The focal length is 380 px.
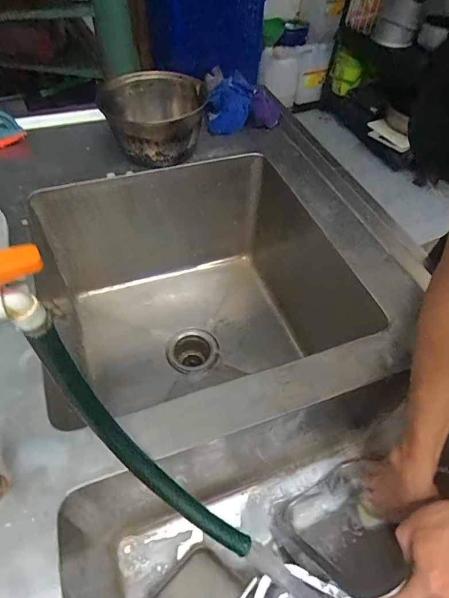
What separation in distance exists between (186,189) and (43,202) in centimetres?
28.1

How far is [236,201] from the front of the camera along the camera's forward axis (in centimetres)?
90.4

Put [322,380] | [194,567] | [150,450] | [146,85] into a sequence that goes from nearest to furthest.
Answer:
1. [150,450]
2. [322,380]
3. [194,567]
4. [146,85]

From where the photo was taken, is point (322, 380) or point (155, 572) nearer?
point (322, 380)

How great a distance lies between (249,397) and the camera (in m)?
0.447

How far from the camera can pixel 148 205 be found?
2.644ft

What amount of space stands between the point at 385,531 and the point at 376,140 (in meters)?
2.469

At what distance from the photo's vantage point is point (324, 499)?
0.652 metres

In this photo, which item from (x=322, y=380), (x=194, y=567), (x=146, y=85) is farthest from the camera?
(x=146, y=85)

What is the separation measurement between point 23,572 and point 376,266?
60.4cm

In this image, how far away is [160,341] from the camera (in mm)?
856

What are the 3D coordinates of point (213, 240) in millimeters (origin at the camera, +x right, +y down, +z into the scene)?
(-29, -150, 971)

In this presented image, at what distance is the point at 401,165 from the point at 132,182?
2045mm

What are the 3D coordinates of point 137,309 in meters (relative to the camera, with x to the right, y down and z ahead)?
(-0.204, 0.025, 0.893)

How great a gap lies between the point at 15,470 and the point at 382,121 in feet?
9.022

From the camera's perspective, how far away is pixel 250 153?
30.94 inches

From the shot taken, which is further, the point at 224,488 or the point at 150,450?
the point at 224,488

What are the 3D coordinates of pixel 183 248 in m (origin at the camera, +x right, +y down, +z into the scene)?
(-0.103, -0.126, 0.953)

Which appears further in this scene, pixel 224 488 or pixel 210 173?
pixel 210 173

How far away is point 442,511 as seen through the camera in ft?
1.359

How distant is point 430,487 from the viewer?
0.451 m

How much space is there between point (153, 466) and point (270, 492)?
1.128 ft

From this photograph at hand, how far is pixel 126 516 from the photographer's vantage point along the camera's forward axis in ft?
1.954
